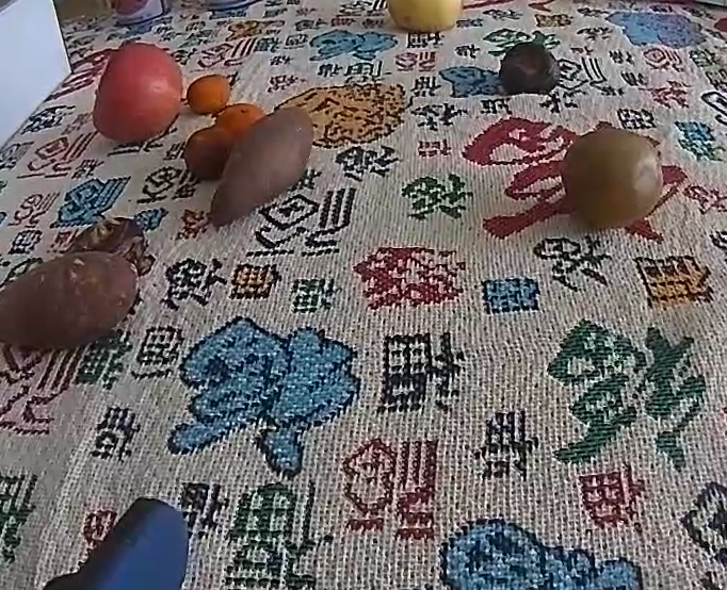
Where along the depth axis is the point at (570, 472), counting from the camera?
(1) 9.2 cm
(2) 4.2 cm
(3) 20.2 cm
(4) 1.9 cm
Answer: (3) 20.2 cm
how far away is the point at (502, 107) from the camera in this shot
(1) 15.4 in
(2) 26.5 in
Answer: (1) 15.4 in
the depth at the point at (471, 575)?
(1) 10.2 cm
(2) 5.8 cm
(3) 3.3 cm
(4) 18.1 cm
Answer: (4) 18.1 cm
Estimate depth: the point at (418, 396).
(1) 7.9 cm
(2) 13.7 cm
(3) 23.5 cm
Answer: (3) 23.5 cm
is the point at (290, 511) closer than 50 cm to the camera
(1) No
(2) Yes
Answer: (2) Yes
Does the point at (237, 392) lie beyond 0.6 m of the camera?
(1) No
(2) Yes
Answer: (1) No
